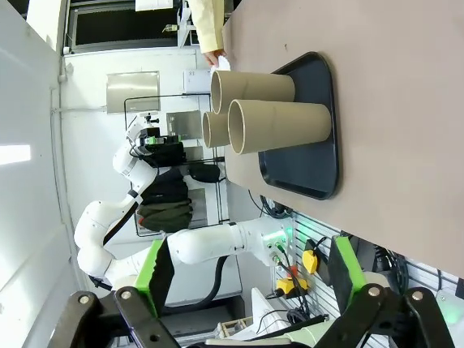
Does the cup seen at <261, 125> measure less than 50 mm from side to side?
no
